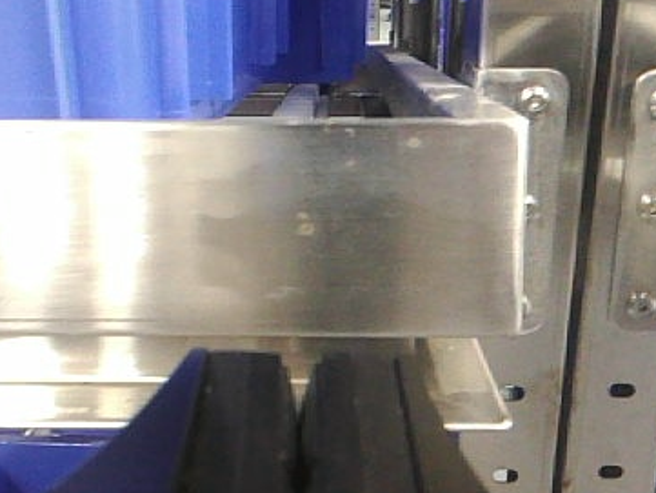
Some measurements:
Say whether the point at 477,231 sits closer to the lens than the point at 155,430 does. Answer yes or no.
No
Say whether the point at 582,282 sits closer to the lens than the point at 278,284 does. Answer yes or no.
No
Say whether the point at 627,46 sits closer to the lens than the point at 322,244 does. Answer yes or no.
No
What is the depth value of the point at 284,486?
8.7 centimeters
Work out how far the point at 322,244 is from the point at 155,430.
18.2 centimeters
